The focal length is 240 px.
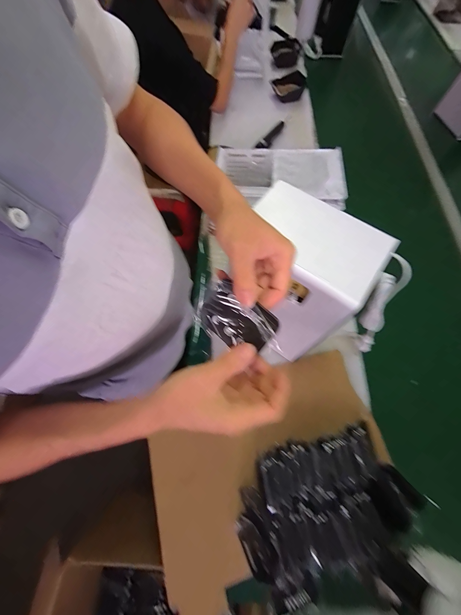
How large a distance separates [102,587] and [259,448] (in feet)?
1.929

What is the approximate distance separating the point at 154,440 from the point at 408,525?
1.666 feet

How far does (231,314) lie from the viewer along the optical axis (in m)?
0.266

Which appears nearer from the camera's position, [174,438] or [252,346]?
[252,346]

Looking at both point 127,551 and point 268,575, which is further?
point 127,551

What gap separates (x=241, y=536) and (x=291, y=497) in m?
0.123

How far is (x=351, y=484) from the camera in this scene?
1.525ft

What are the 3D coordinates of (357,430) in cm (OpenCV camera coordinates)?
(26.6, 25.9, 50.9)

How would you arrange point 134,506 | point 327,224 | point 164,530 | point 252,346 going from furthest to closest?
point 134,506 > point 164,530 > point 327,224 > point 252,346

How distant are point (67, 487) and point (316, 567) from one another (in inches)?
22.14

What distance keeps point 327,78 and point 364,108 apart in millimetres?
326

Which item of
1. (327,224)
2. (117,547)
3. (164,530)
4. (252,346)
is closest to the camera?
(252,346)

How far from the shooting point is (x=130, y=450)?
2.410 ft

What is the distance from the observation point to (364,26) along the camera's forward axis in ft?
4.898

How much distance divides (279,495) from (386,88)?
1.758 m

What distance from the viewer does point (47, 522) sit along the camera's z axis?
1.712 feet

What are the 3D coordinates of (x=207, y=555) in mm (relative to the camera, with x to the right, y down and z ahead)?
(-43, 462, 452)

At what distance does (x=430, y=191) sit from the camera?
98.2cm

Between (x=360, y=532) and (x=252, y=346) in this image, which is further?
(x=360, y=532)

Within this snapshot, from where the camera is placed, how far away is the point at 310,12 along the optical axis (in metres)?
1.125

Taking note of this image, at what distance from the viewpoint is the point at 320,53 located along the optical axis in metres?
1.343

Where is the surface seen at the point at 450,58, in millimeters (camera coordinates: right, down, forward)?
(1270, -1440, 1398)

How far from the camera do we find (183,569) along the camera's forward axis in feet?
1.433
